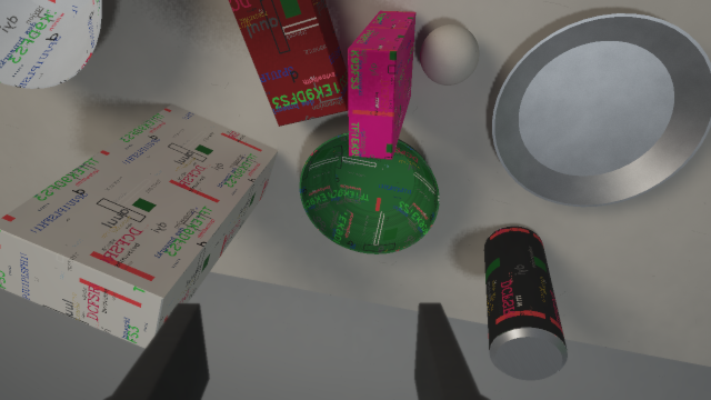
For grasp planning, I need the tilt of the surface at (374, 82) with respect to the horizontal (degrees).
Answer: 0
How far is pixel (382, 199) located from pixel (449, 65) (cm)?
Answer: 15
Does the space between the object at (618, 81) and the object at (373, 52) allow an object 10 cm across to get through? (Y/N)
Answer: N.
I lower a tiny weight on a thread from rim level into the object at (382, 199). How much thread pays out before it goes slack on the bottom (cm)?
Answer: 4
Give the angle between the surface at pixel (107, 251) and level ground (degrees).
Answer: 90
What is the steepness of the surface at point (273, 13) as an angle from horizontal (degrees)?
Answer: 0
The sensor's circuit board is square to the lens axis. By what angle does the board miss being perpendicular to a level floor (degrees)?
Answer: 56
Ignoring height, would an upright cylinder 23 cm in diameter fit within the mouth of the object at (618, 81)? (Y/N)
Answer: N.
